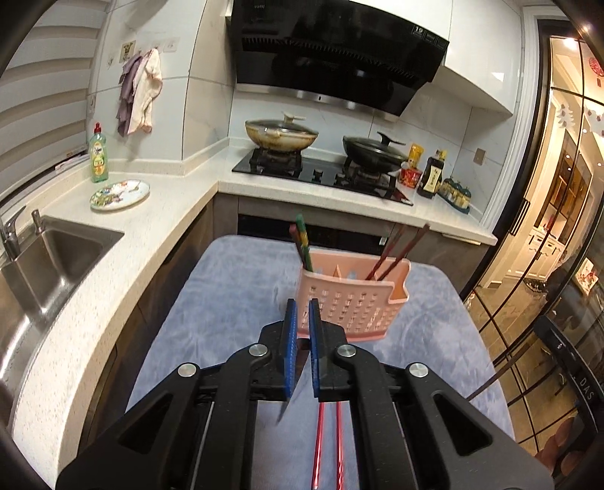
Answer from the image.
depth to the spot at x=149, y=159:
673 millimetres
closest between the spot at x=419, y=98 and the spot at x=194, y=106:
The spot at x=194, y=106
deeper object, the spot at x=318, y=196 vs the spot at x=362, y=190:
The spot at x=362, y=190
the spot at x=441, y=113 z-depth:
1073 millimetres
